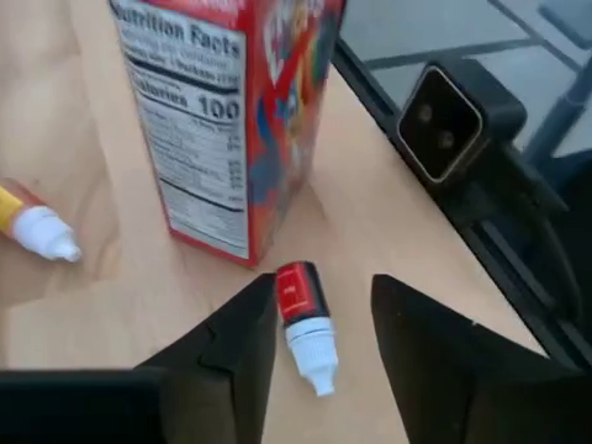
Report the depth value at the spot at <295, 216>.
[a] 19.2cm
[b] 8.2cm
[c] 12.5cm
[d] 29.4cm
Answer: a
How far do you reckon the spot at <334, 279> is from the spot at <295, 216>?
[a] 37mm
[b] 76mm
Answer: a
